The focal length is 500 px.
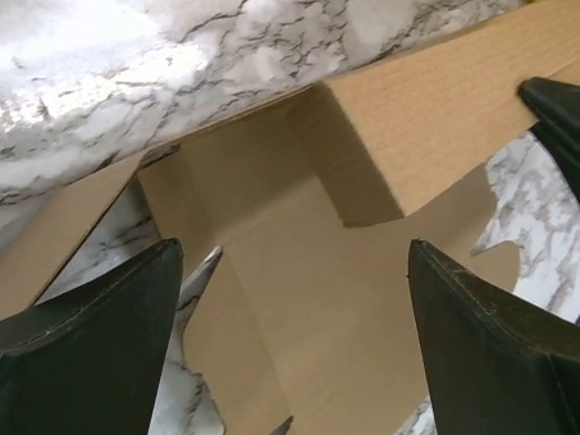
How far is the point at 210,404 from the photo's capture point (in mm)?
227

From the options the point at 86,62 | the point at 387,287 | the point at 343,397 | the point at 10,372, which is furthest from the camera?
the point at 387,287

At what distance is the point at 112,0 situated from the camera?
0.193 m

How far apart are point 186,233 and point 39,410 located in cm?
14.0

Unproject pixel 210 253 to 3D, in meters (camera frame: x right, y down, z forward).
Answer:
(-0.035, 0.016, 0.224)

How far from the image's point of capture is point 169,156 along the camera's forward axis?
0.688 feet

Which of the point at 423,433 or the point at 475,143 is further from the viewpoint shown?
the point at 423,433

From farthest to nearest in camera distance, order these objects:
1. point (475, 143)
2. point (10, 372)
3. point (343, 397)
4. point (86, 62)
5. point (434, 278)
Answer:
1. point (343, 397)
2. point (86, 62)
3. point (475, 143)
4. point (434, 278)
5. point (10, 372)

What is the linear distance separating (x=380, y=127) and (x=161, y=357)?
0.289ft

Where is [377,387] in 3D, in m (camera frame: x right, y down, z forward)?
(0.050, 0.097, 0.291)

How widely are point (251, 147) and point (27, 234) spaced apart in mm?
102

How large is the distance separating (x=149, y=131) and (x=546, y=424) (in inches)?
7.03

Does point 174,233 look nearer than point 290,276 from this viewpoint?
Yes

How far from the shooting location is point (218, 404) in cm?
22.9

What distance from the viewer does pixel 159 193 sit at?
207 millimetres

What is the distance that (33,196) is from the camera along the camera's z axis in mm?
179

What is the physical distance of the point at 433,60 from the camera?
6.72 inches

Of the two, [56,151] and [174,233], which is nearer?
[56,151]

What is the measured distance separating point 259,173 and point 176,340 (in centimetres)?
8.3

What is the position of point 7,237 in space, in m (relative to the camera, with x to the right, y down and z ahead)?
(-0.096, 0.007, 0.174)

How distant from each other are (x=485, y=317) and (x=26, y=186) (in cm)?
15.7

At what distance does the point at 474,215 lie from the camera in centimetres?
35.6

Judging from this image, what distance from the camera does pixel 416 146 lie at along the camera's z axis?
152 millimetres
